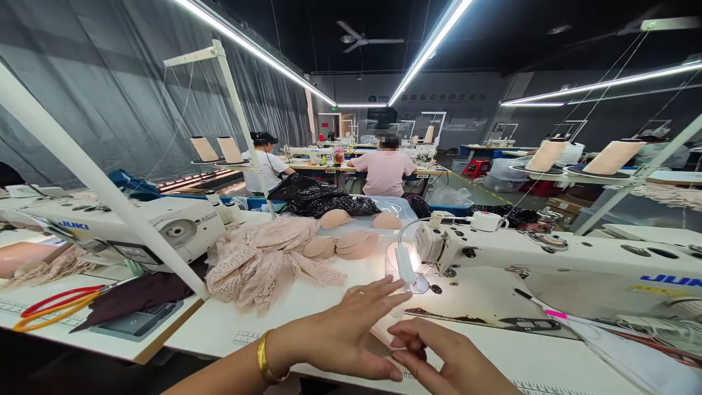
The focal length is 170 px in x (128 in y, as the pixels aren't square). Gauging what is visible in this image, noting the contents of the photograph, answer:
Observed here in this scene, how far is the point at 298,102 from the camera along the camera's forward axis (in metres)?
4.567

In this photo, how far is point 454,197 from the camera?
1.686 m

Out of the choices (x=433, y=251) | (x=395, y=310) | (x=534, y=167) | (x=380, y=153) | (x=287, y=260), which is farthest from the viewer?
(x=380, y=153)

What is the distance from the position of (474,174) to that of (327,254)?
14.441 feet

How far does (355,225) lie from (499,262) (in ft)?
1.297

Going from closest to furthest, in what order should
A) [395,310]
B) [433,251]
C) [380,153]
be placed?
[433,251], [395,310], [380,153]

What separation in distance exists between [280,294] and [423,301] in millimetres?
316

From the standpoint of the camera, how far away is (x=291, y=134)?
4695mm

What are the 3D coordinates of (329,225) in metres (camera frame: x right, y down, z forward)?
(-0.073, 0.130, 0.592)

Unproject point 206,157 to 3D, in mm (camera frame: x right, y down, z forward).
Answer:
(-530, -195, 623)

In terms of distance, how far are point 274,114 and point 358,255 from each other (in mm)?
4640

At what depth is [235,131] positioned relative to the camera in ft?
9.785

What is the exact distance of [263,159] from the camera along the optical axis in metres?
1.346

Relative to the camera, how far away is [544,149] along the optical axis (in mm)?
450

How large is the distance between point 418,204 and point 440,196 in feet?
3.805

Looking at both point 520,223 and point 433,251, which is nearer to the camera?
point 433,251

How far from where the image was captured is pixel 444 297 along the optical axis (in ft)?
1.262

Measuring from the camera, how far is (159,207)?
388 mm

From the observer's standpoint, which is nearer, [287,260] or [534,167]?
[287,260]

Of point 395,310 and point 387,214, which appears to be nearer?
point 395,310

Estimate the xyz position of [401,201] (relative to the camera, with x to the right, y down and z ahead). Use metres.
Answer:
(0.253, 0.029, 0.835)

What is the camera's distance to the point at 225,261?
401 millimetres

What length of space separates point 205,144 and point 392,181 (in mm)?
1108
